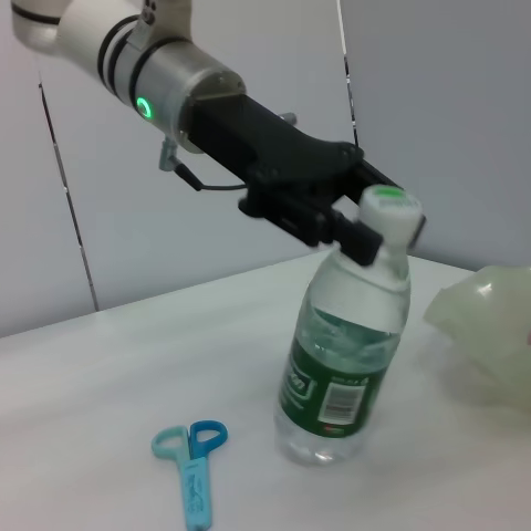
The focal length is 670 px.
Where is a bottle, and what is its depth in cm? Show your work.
Position in the image: (353, 315)
Opposite edges: (301, 309), (399, 342)
Size in pixels = √((399 − 301)² + (342 − 309)²) = 103 px
Real size ≈ 5.9 cm
Distance from the camera = focal length × real size / size in pixels = 670 × 5.9 / 103 = 38.4 cm
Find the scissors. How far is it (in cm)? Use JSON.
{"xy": [190, 454], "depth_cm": 45.7}
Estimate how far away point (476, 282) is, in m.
0.551
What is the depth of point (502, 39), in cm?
66.0
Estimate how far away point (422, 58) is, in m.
0.782
